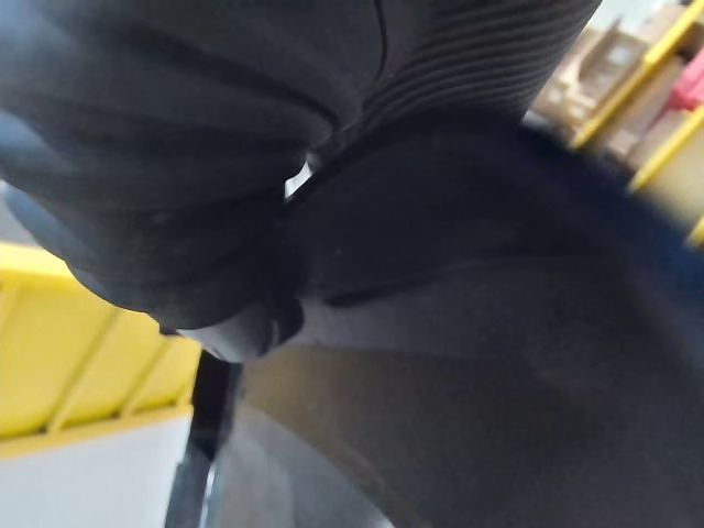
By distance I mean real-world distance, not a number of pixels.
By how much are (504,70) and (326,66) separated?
5.9 cm

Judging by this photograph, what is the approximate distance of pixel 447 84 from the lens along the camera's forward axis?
0.086m

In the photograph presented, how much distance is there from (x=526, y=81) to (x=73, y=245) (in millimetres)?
122

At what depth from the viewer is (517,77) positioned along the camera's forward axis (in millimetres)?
87

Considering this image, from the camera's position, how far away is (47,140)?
0.065 meters

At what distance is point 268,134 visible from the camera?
63 millimetres

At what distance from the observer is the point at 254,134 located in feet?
0.214

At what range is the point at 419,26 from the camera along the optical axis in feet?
0.204

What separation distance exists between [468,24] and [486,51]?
1.1 centimetres

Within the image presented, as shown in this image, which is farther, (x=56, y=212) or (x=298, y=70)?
(x=56, y=212)

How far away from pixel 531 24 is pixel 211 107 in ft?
0.242

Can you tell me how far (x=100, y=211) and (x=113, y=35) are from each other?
0.041m

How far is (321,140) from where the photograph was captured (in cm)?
6.5

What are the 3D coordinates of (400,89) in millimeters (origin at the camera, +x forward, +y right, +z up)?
(94, 16, 53)

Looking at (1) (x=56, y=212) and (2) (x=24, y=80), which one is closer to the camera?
(2) (x=24, y=80)

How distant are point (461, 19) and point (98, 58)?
0.066 metres

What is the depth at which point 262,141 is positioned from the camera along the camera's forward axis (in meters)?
0.069

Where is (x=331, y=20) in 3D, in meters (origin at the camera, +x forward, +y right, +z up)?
(0.045, -0.002, 0.035)

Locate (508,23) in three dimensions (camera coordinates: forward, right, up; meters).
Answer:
(0.070, 0.035, 0.054)

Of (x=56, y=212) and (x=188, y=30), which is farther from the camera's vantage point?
(x=56, y=212)

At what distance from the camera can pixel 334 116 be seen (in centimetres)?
6.0
